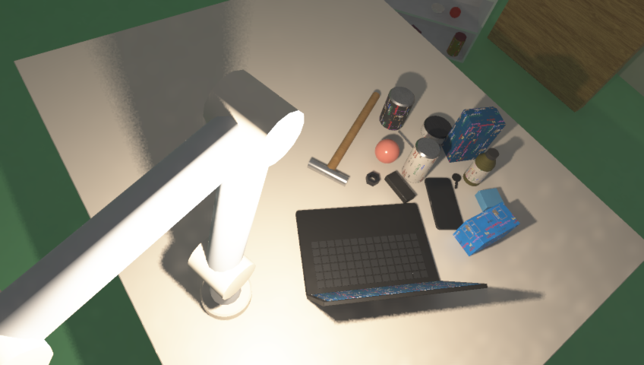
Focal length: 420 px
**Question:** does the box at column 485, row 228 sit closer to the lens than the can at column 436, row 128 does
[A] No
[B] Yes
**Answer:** B

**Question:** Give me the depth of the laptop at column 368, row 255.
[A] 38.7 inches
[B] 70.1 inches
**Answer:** A

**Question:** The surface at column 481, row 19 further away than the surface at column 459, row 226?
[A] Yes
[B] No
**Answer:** A

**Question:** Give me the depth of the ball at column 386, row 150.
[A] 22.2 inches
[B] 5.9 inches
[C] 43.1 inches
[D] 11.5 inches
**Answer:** C

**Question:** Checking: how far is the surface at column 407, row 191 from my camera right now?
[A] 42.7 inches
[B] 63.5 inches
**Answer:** A

